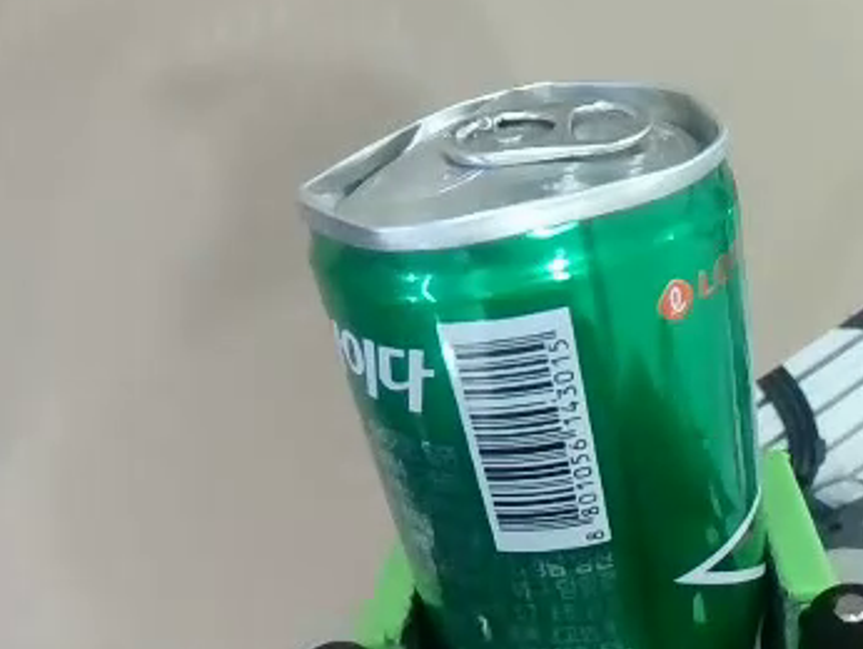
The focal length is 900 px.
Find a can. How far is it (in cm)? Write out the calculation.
Location: (549, 517)
Edges: (386, 483), (753, 427)
Size in the image = sqrt((753 - 386)^2 + (483 - 427)^2) = 371 px
Real size ≈ 4.6 cm
Depth = focal length * real size / size in the image = 900 * 4.6 / 371 = 11.2 cm
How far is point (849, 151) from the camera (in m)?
0.436
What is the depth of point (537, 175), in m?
0.095
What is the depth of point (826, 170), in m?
0.432
